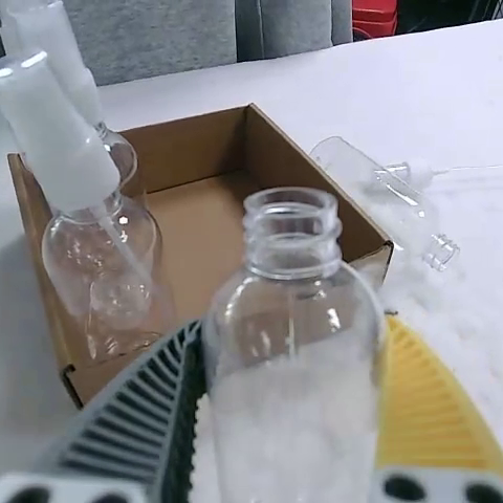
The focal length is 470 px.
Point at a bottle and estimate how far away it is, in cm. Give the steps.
Pixel: (292, 325)
Edge pixels: (203, 345), (377, 345)
Size in the image = 377 - 203 = 174 px
True size ≈ 4.2 cm
Distance from the camera = focal length × true size / size in the image = 470 × 4.2 / 174 = 11.3 cm
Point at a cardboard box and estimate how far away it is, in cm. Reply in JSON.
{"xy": [201, 162], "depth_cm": 38.0}
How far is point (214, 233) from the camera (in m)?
0.355
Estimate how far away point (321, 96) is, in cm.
53.7
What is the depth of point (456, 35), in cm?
66.2
